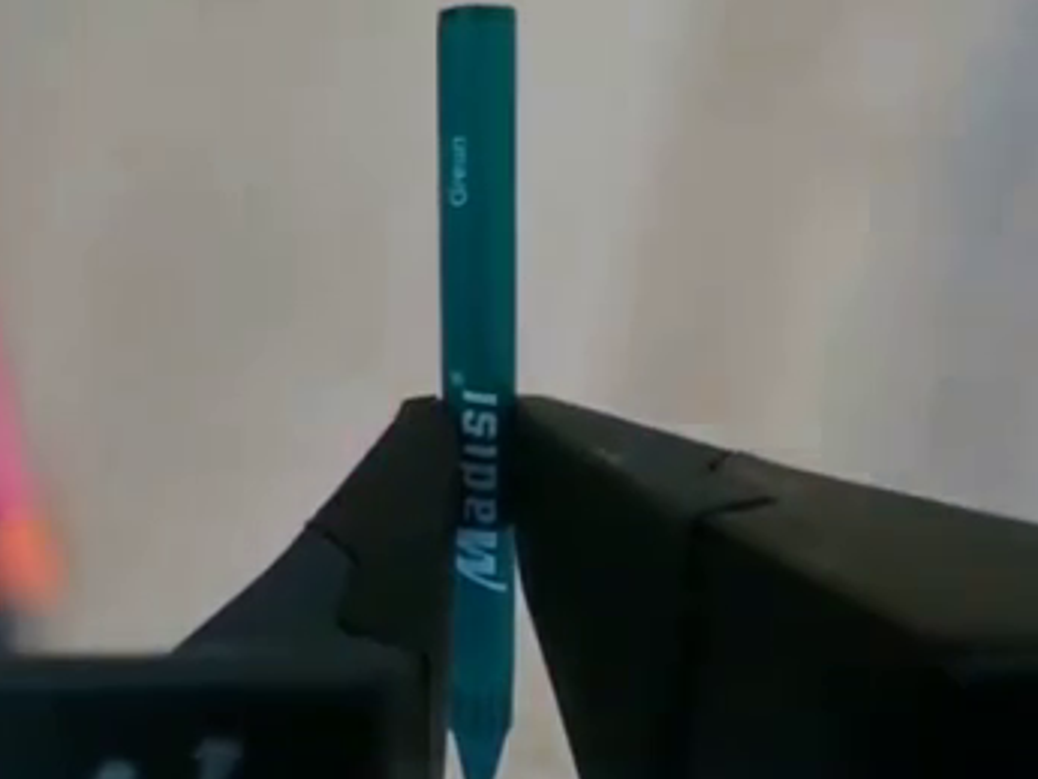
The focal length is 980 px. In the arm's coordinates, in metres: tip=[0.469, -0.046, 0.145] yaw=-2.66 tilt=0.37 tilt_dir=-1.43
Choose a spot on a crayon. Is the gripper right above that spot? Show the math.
Crayon: at (473, 401)
Going straight down, the gripper lands at: (357, 352)
Offset right in the image: about -0.003 m
Offset up in the image: about 0.006 m (measured parallel to the ground, though from here the point appears below the landing spot)
Image right, in the arm's axes = (cos(yaw), sin(yaw)) = (cos(-2.66), sin(-2.66)) = (-0.886, -0.463)
Image up, in the arm's axes = (-sin(yaw), cos(yaw)) = (0.463, -0.886)
Move = offset right * image right + offset up * image up = -0.003 * (-0.886, -0.463) + 0.006 * (0.463, -0.886) = (0.005, -0.004) m
Goal = tip + move = (0.469, -0.046) + (0.005, -0.004) = (0.474, -0.050) m
Length of the move = sqrt(0.005^2 + (-0.004)^2) = 0.006 m
Lined up (within 0.02 m)? 0.006 < 0.02, so yes
